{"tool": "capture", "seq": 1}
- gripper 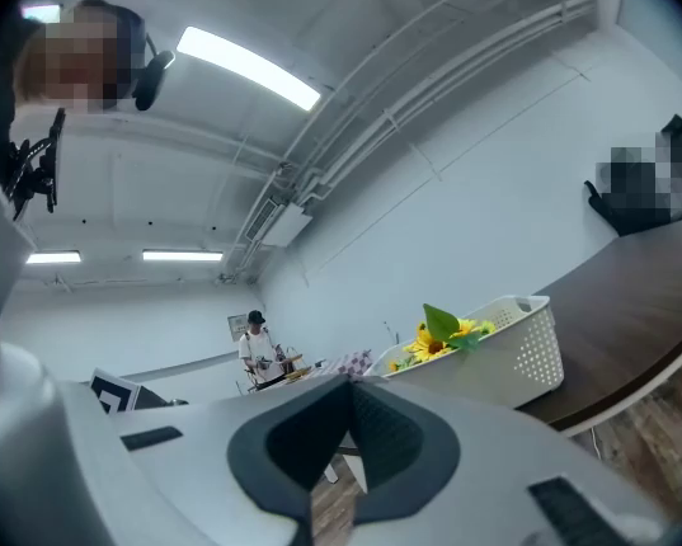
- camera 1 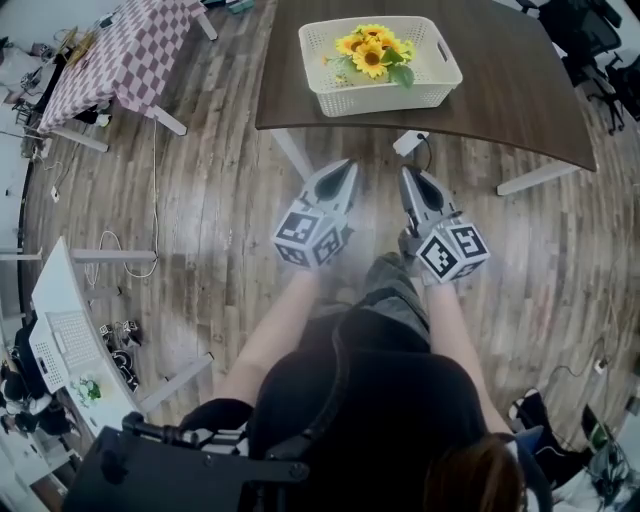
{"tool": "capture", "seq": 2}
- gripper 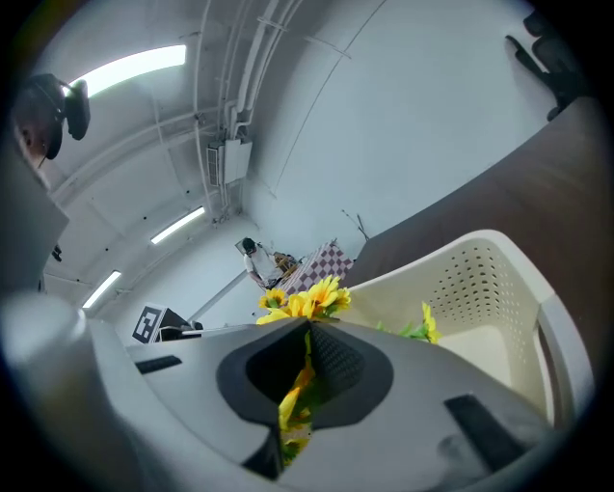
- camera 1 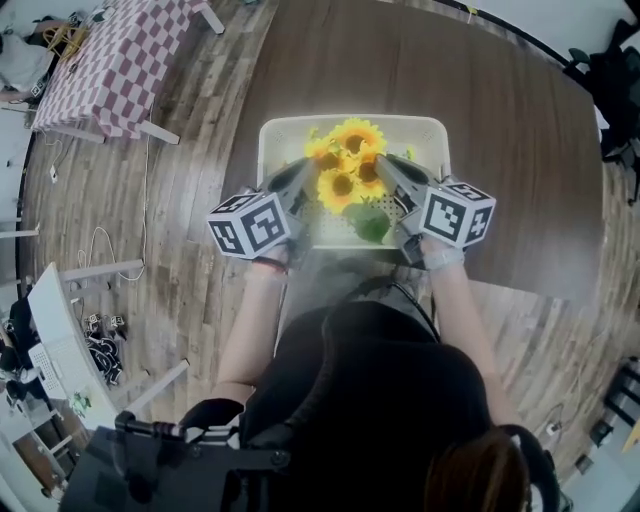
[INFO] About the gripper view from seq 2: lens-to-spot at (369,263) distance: 52 cm.
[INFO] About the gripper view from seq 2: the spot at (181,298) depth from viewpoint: 288 cm.
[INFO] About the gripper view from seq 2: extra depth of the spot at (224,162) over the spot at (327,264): 55 cm.
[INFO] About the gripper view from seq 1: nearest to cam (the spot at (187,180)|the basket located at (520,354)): The basket located at (520,354).
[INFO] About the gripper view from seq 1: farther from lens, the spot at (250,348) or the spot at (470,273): The spot at (250,348).
